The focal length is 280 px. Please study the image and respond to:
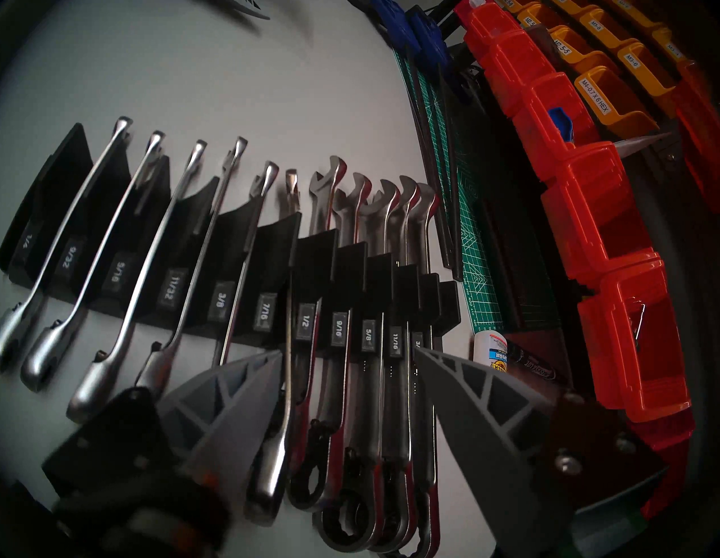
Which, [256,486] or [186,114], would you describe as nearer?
[256,486]

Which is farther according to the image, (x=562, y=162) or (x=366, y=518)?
(x=562, y=162)

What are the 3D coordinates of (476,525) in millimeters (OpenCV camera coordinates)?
(88, 184, 173)

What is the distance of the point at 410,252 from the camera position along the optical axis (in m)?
0.18

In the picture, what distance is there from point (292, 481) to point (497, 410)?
3.48 inches

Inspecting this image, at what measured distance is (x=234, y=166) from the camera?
5.94 inches

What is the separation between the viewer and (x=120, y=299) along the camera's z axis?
0.08 m

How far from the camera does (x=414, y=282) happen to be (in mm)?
152

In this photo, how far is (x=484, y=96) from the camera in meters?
0.57

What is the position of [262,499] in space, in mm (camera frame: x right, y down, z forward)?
(-35, 80, 88)

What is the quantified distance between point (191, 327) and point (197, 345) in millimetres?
13

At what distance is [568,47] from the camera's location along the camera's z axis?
0.29 m

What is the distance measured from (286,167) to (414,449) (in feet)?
0.60

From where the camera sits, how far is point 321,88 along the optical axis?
0.23 metres

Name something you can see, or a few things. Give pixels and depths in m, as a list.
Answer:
- marker (533, 363): 0.266 m
- glue bottle (487, 348): 0.218 m

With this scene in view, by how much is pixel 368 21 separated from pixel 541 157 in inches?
13.80

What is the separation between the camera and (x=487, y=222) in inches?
12.16

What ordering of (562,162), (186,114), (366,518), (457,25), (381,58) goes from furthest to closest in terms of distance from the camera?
(457,25), (381,58), (562,162), (186,114), (366,518)
